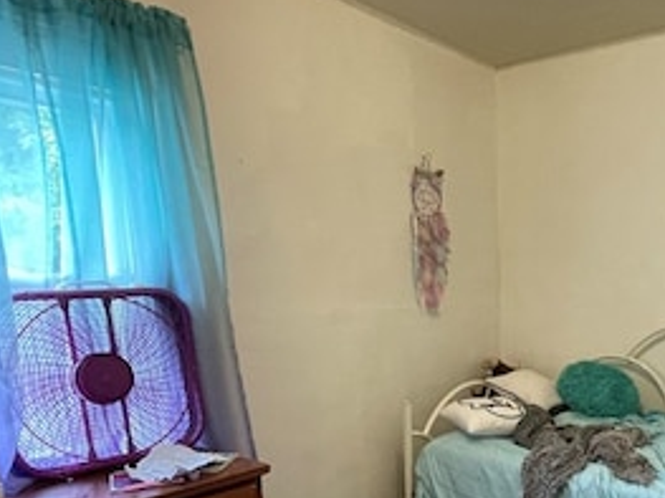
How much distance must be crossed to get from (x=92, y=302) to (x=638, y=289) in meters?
2.19

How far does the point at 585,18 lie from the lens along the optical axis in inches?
112

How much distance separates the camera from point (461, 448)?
8.12 ft

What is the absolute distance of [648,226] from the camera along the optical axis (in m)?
2.85

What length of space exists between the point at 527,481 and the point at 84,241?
1.53 metres

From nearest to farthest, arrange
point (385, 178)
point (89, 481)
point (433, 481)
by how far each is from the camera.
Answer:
point (89, 481) < point (433, 481) < point (385, 178)

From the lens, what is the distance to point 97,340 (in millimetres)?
2067

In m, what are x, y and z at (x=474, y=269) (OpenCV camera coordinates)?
(0.73, 0.10, 3.32)

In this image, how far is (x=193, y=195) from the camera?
89.3 inches

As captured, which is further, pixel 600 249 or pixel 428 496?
pixel 600 249

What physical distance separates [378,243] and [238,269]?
67 cm

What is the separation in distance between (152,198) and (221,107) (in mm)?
451

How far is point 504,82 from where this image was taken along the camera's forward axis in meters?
3.49

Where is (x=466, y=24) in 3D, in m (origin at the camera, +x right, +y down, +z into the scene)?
(0.61, -0.94, 3.02)

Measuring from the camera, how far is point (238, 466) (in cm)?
192

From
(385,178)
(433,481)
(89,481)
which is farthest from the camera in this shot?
(385,178)

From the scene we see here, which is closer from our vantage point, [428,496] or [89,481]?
[89,481]

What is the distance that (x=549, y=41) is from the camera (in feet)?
10.3

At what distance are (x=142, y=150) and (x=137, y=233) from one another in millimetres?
237

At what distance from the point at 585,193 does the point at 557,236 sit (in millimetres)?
250

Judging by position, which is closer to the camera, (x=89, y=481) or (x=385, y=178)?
(x=89, y=481)

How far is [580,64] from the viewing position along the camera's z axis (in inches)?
125

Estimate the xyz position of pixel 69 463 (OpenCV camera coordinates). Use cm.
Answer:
(-67, 59, 194)
